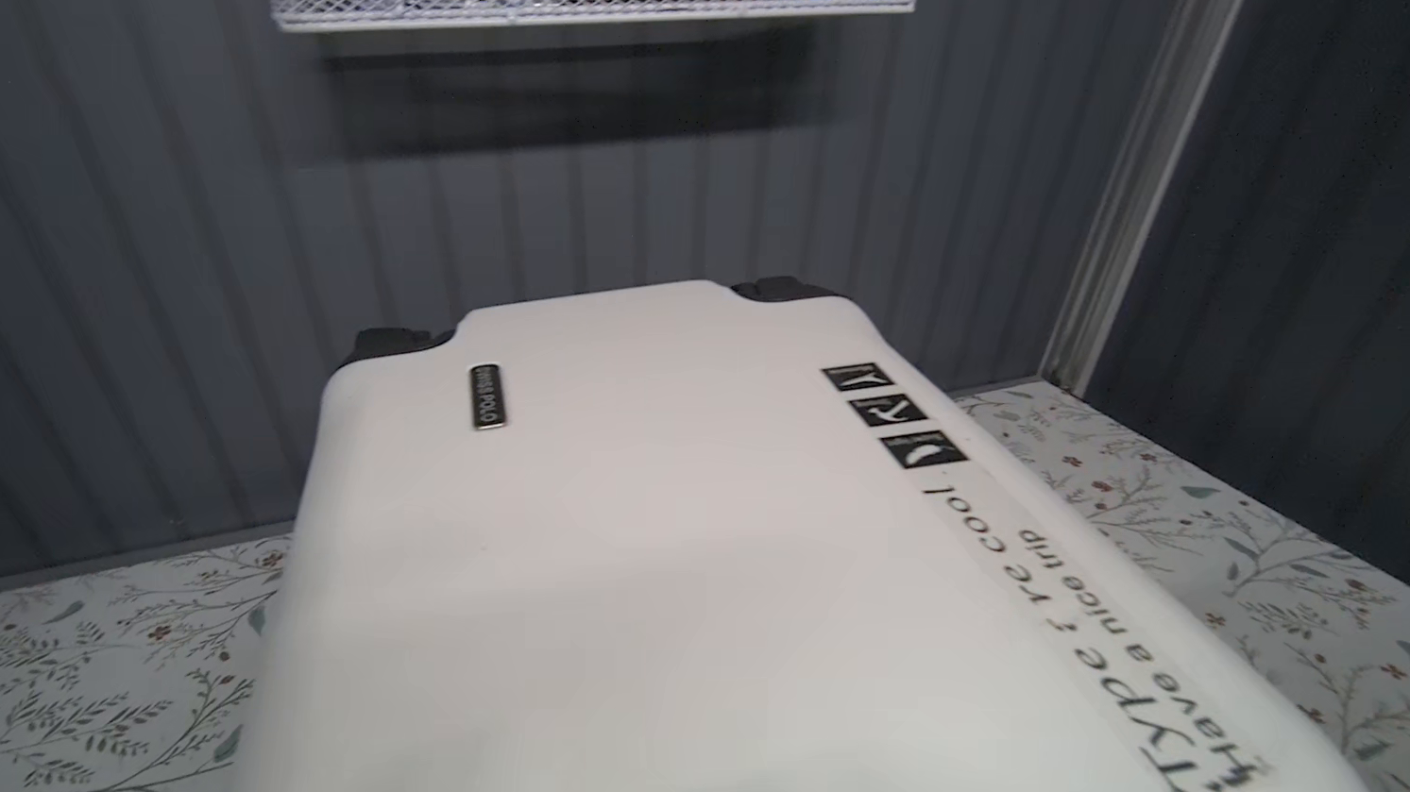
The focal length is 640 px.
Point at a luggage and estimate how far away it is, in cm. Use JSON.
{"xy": [688, 614], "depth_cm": 19.2}
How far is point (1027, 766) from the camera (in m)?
0.151
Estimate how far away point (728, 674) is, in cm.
17.5
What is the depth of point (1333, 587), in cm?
47.9
